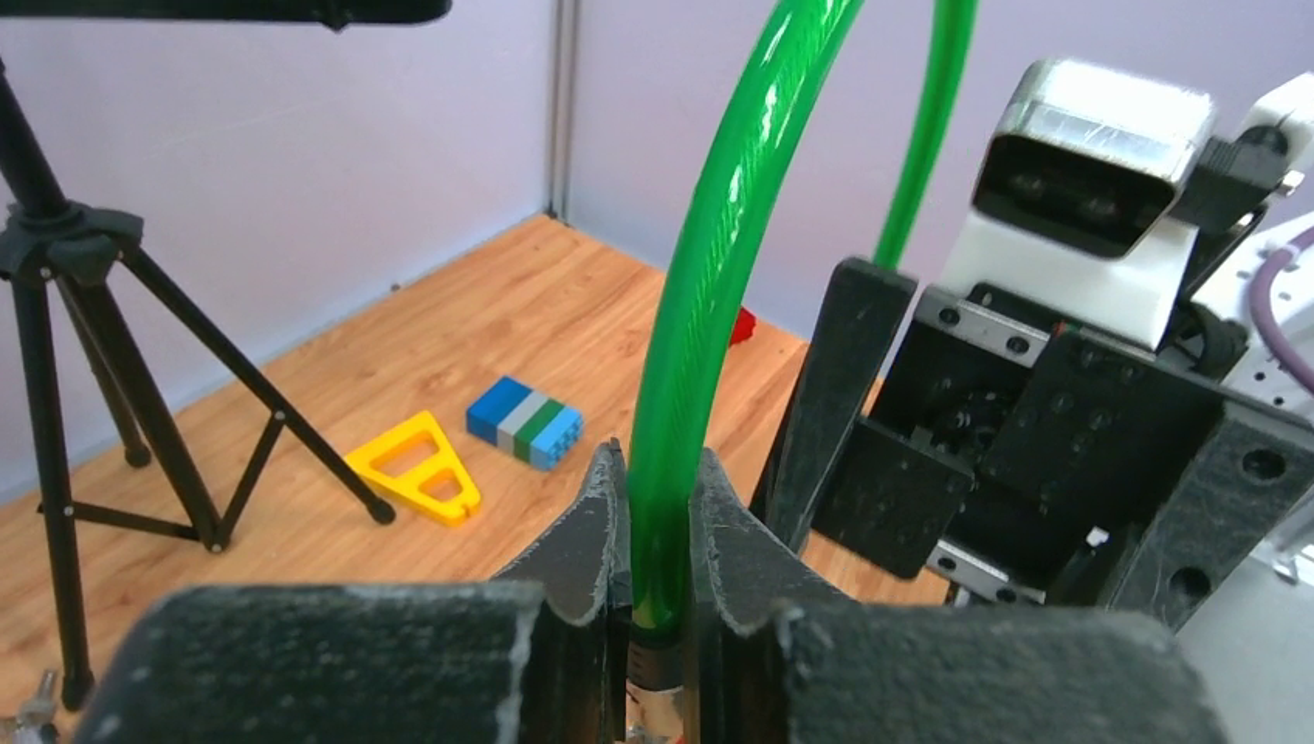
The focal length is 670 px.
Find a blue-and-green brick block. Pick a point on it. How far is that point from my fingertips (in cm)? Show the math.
Where the fingertips would meet: pixel (662, 457), depth ~ 14.9 cm
Blue-and-green brick block: pixel (518, 419), depth ~ 66.2 cm
Forward = object depth - fingertip depth = 66.2 - 14.9 = 51.3 cm
Right of the fingertips ~ -14.7 cm
Down from the fingertips ~ 2.3 cm
Total distance = sqrt(forward**2 + right**2 + down**2) = sqrt(51.3**2 + (-14.7)**2 + 2.3**2) = 53.4 cm
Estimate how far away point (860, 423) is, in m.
0.206
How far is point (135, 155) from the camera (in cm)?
53.8
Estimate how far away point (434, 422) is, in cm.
66.0
